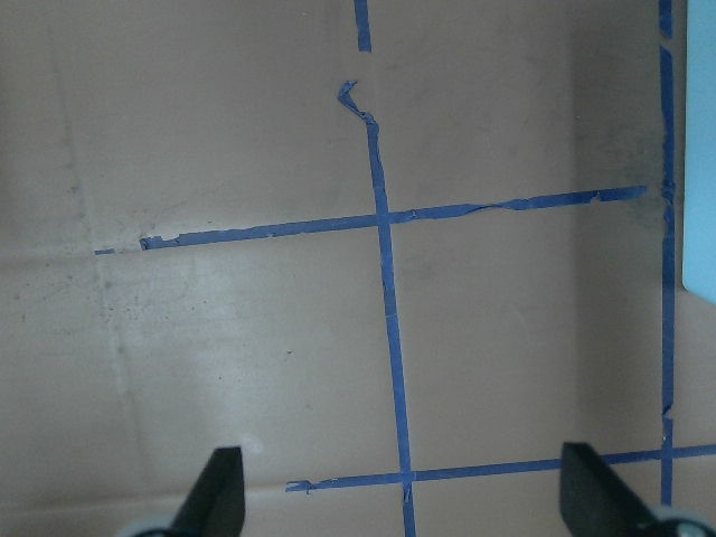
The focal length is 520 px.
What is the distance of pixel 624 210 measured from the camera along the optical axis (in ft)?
1.426

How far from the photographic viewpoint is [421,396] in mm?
468

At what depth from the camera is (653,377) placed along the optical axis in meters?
0.461

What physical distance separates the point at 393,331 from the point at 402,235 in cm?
8.6

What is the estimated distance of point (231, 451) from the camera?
14.1 centimetres

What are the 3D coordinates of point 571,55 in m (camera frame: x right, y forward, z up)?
(0.165, 0.413, 0.168)

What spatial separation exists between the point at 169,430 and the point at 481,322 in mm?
302

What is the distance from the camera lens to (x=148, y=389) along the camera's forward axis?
1.544ft

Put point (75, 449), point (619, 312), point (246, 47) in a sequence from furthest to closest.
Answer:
point (75, 449) > point (619, 312) > point (246, 47)

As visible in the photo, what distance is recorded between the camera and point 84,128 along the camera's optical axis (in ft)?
1.406

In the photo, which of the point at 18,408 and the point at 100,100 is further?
the point at 18,408

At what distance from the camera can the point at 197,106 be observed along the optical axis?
0.424 metres

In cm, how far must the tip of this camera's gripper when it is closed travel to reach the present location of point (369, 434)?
33.0

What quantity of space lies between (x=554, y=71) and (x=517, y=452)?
0.335 metres

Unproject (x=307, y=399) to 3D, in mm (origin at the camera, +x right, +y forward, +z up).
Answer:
(-52, 470, -123)

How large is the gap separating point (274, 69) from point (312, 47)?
0.116 feet

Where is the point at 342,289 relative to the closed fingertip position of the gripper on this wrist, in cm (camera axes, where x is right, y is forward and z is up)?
(-3.0, 29.1, 3.9)

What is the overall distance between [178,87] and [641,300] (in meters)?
0.431

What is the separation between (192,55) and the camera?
16.39 inches

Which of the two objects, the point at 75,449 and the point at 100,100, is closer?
the point at 100,100

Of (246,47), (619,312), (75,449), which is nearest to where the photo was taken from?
(246,47)

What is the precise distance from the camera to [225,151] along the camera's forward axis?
1.413 ft

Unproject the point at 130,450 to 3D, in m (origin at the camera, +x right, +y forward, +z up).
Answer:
(-0.219, 0.482, -0.173)

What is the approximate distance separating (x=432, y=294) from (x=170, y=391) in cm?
25.3

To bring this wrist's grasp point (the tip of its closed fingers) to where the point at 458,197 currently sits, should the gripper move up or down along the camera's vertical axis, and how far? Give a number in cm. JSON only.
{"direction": "up", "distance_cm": 11.7}

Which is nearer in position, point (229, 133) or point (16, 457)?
point (229, 133)

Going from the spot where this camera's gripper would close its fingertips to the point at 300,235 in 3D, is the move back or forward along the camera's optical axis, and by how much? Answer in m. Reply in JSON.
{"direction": "forward", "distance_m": 0.283}
